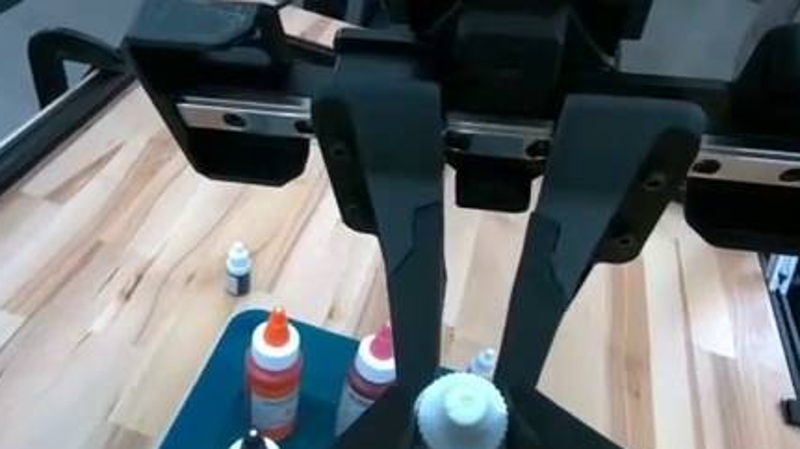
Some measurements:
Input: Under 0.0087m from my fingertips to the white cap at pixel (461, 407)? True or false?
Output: false
